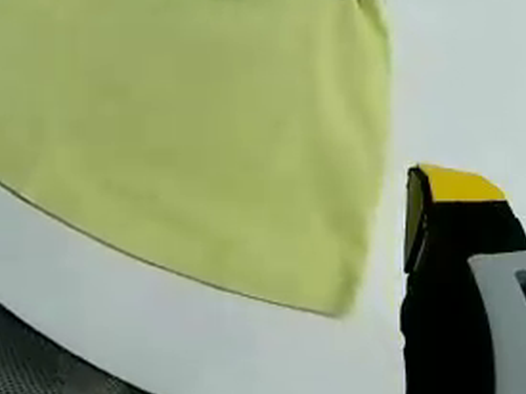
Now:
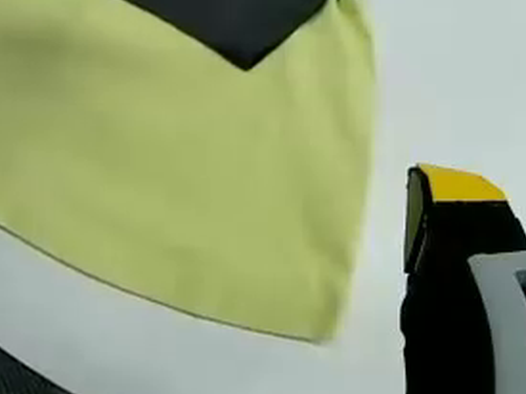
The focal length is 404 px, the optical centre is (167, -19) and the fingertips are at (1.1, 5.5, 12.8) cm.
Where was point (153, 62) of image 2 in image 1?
[181, 44]
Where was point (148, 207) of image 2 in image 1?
[173, 183]
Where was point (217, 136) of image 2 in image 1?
[241, 118]
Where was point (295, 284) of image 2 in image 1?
[313, 261]
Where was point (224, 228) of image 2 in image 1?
[247, 206]
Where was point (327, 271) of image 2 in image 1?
[343, 251]
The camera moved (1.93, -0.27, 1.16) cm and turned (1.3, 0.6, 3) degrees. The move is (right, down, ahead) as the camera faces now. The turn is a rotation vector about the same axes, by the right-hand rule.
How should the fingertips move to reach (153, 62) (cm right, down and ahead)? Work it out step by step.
In image 1: (181, 44)
Lens distortion: small
With the camera's turn undone = (181, 44) rotated by (-1.3, -0.6, -3) degrees = (180, 53)
Parallax in x = 180 - 153 = 27 px
Pixels from centre = 180 - 167 = 13 px
Depth = (focal length * move right - pixels from centre * move ahead) / parallax = (404 * 1.93 - 13 * 1.16) / 27 = (779.72 - 15.08) / 27 = 764.64 / 27 = 28.3 cm
Right of the camera = (x - centre x) * depth / focal length = (153 - 167) * 28.3 / 404 = -1.0 cm
Down from the camera = (y - centre y) * depth / focal length = (62 - (-19)) * 28.3 / 404 = 5.7 cm
From the fingertips = (right, down, depth) - fingertips = (-1.0, 5.7, 28.3) - (1.1, 5.5, 12.8) = (-2.1, 0.2, 15.5) cm
Would the fingertips close on that exact spot? no
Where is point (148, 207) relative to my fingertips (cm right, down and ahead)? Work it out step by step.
In image 1: (173, 183)
Lens distortion: too large to triangulate
Depth ≈ 19.5 cm
Right of the camera ≈ -1.0 cm
Down from the camera ≈ 12.3 cm
From the fingertips = (right, down, depth) - fingertips = (-1.0, 12.3, 19.5) - (1.1, 5.5, 12.8) = (-2.1, 6.8, 6.7) cm
Would the fingertips close on that exact spot? no
